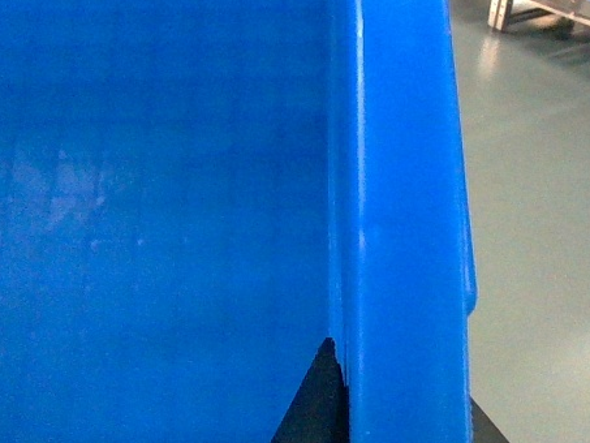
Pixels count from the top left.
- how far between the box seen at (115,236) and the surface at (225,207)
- around 5 cm
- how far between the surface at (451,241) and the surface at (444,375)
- around 2 cm
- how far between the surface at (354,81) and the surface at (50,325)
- around 20 cm
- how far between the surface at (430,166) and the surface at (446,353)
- around 3 cm
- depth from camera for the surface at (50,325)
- around 23 cm
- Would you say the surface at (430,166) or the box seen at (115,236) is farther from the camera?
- the box seen at (115,236)
